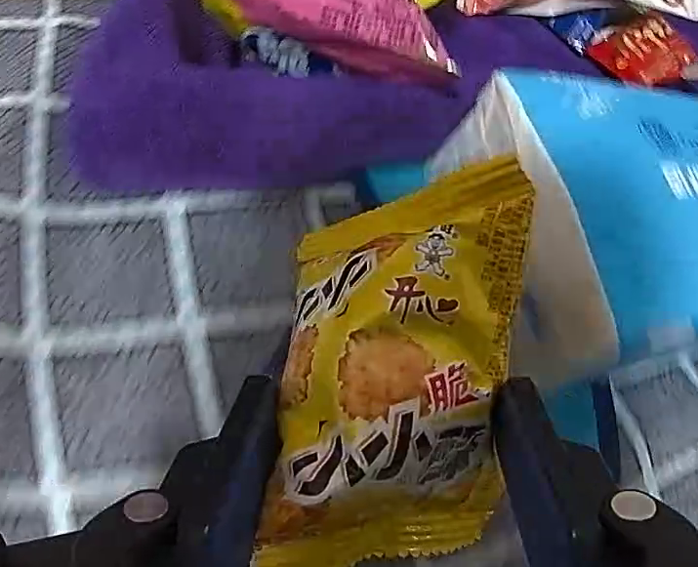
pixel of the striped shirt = Can't see any striped shirt
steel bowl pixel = Steel bowl not visible
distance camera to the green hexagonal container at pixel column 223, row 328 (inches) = Not found
